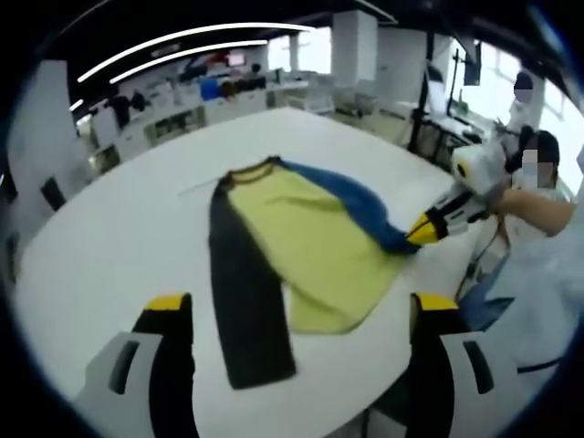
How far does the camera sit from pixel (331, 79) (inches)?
79.9 in
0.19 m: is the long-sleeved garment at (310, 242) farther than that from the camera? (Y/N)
Y
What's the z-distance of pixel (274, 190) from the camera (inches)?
17.2 in
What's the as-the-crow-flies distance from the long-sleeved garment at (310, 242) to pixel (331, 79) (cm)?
248.6 cm
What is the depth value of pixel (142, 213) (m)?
0.390 m
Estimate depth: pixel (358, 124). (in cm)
329.2 cm
